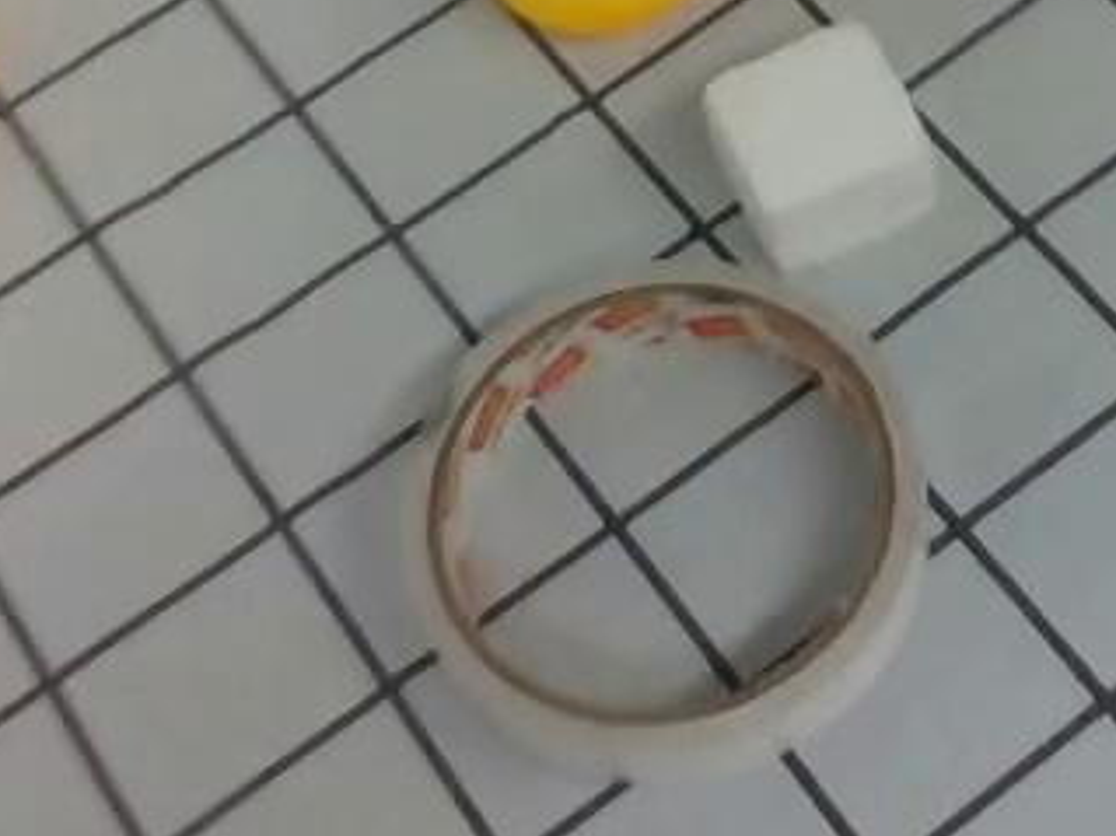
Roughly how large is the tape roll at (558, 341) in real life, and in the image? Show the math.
Actual size: about 9.1 cm
Opposite edges: (668, 267), (668, 774)
Apparent size = 774 - 267 = 507 px
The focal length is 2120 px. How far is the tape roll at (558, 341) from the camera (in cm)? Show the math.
Distance from the camera = focal length * actual size / apparent size = 2120 * 9.1 / 507 = 38.1 cm
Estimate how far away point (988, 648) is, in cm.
36.8
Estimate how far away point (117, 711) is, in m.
0.38
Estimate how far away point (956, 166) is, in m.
0.42
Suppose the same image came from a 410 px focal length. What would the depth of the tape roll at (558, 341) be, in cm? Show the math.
Distance from the camera = focal length * actual size / apparent size = 410 * 9.1 / 507 = 7.4 cm
